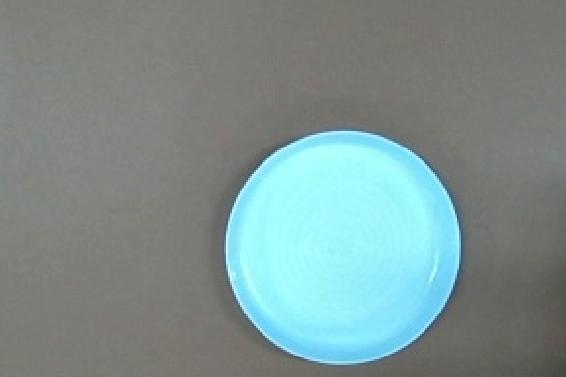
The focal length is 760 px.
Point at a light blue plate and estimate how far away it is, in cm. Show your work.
Location: (344, 225)
Opposite edges: (343, 131), (343, 364)
Size in pixels = 364 - 131 = 233 px
Actual size ~ 18.6 cm
Depth = focal length * actual size / size in pixels = 760 * 18.6 / 233 = 60.7 cm
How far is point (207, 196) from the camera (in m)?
0.616
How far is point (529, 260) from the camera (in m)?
0.622
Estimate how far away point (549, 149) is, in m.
0.617
